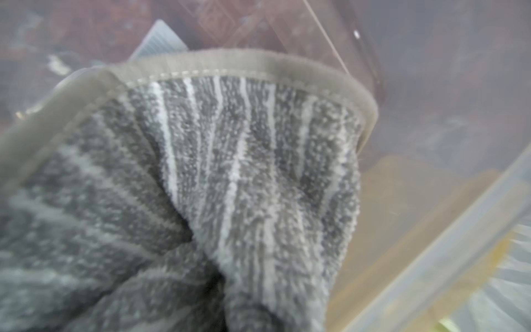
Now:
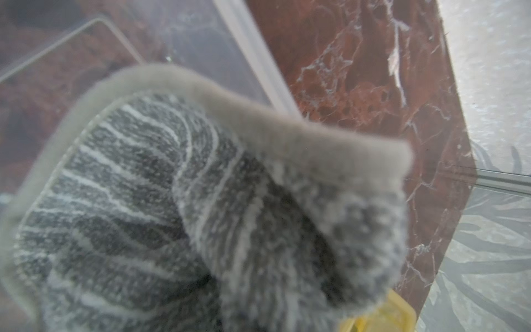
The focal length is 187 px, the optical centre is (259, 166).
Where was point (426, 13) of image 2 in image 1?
out of view
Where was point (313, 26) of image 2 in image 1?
out of view
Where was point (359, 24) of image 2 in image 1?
out of view
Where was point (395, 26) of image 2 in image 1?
out of view
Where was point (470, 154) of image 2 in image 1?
out of view
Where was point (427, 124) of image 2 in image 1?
out of view
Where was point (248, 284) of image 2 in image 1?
moved
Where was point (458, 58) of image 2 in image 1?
out of view
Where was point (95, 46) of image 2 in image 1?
out of view
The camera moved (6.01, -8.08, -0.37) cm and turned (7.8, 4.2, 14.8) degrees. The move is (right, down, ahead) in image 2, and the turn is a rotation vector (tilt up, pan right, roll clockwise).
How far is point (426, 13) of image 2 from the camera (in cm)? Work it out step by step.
In image 1: out of view, so can't triangulate
Depth ≈ 21.3 cm
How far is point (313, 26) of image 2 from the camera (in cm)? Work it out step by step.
In image 1: out of view, so can't triangulate
Depth ≈ 14.2 cm
